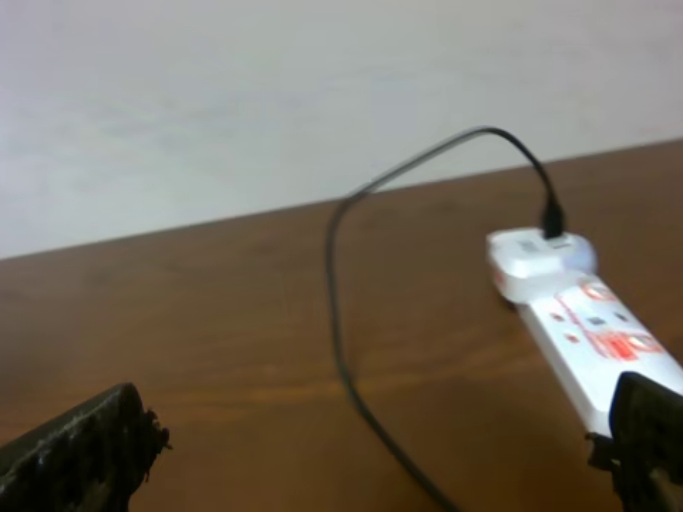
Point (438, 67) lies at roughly 54.8 centimetres from the camera.
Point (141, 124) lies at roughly 57.4 centimetres from the camera.
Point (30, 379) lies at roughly 42.1 centimetres from the camera.
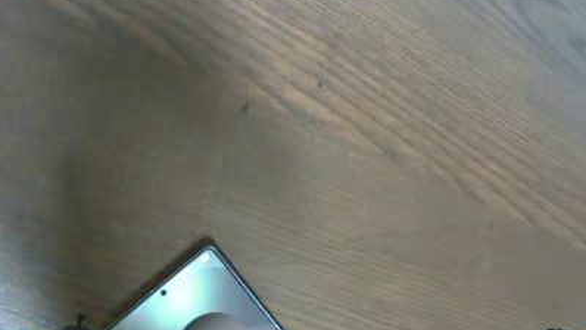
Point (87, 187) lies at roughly 28.3 centimetres from the camera.
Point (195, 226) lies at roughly 30.4 centimetres from the camera.
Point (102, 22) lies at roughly 30.9 centimetres from the camera.
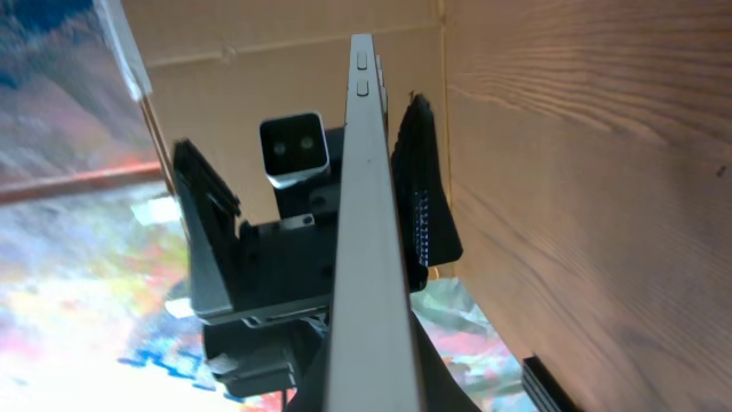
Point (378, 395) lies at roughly 6.3 centimetres from the camera.
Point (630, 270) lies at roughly 36.3 centimetres from the camera.
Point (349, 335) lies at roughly 7.2 centimetres from the camera.
